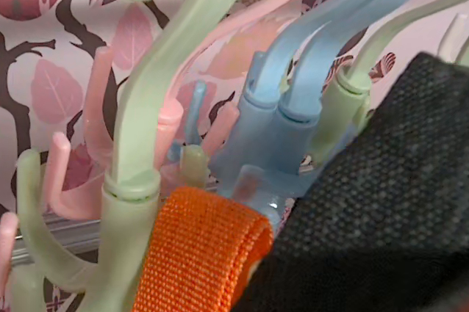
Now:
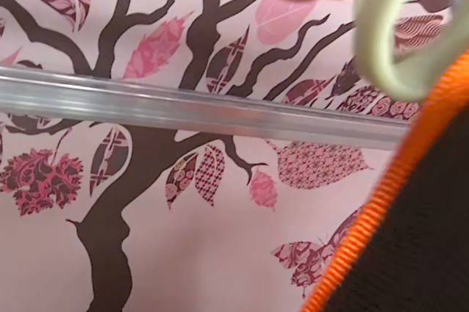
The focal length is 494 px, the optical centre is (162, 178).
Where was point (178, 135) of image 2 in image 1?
hidden
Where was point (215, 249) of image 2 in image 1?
out of view
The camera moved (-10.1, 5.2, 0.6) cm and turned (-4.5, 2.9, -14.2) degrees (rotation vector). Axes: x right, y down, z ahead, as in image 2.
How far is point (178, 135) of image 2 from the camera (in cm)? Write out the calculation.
In image 1: hidden, so can't triangulate
Depth ≈ 54.7 cm
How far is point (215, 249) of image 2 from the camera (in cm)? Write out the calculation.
In image 1: out of view, so can't triangulate
Depth ≈ 67.3 cm
